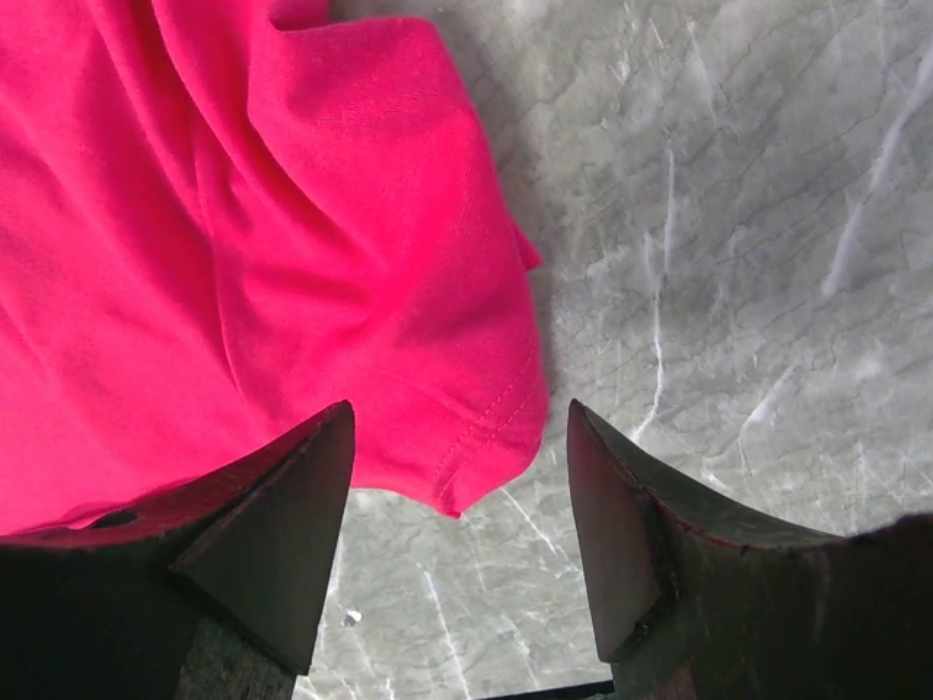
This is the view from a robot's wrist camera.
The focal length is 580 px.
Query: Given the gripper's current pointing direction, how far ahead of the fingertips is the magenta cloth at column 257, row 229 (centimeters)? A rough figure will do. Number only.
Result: 6
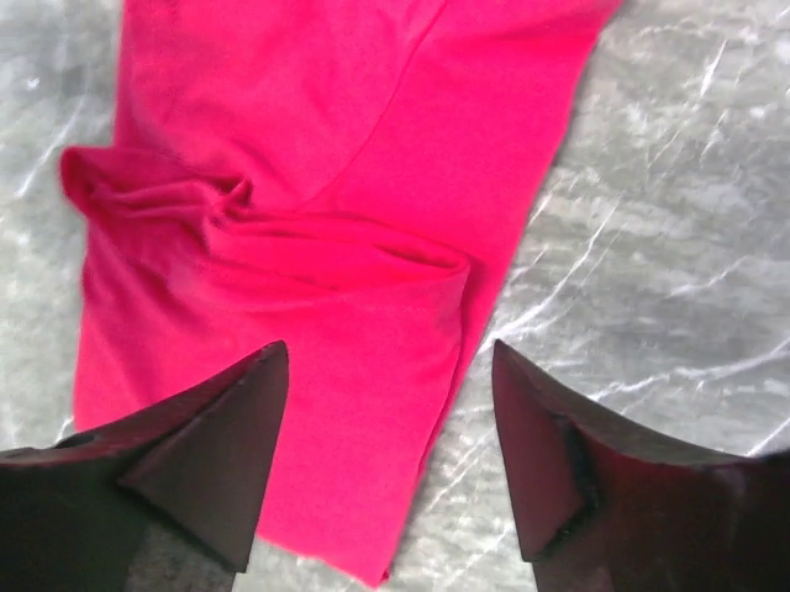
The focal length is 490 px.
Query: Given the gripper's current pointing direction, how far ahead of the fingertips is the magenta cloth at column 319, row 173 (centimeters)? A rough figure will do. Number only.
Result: 9
